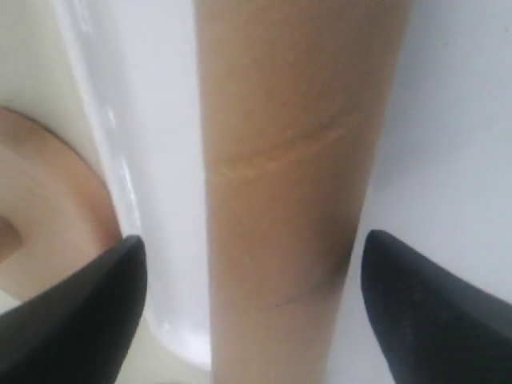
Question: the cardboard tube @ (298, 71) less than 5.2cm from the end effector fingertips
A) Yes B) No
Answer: B)

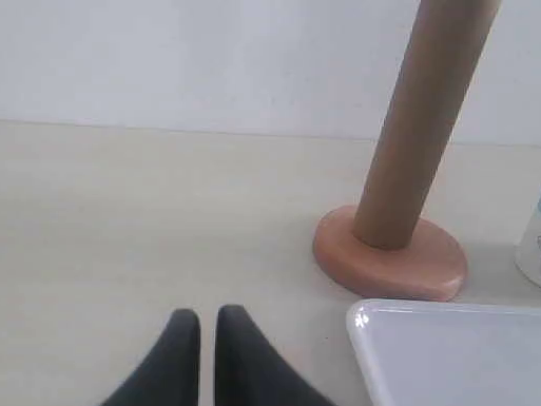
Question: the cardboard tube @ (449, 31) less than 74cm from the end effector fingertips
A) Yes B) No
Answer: A)

